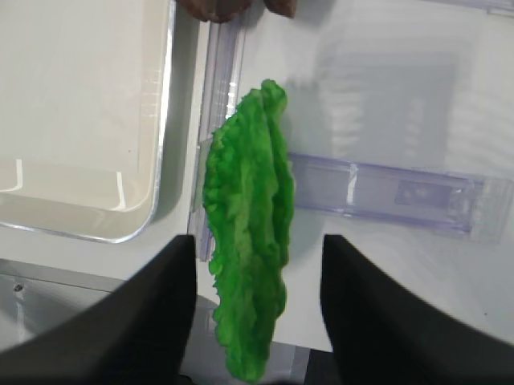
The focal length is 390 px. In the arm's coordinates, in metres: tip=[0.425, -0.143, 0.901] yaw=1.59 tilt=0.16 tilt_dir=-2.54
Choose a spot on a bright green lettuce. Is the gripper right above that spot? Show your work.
Bright green lettuce: at (244, 233)
Spot straight below the gripper: (265, 220)
Error right in the picture ≈ -0.008 m
Error up in the picture ≈ -0.006 m
Picture right, in the arm's axes = (cos(yaw), sin(yaw)) = (cos(1.59), sin(1.59)) = (-0.019, 1.000)
Picture up, in the arm's axes = (-sin(yaw), cos(yaw)) = (-1.000, -0.019)
Move = error right * picture right + error up * picture up = -0.008 * (-0.019, 1.000) + (-0.006) * (-1.000, -0.019) = (0.006, -0.008) m
New position = tip + move = (0.425, -0.143) + (0.006, -0.008) = (0.431, -0.151) m
Length of the move = sqrt(0.006^2 + (-0.008)^2) = 0.010 m
Lined up (within 0.02 m)? 0.010 < 0.02, so yes
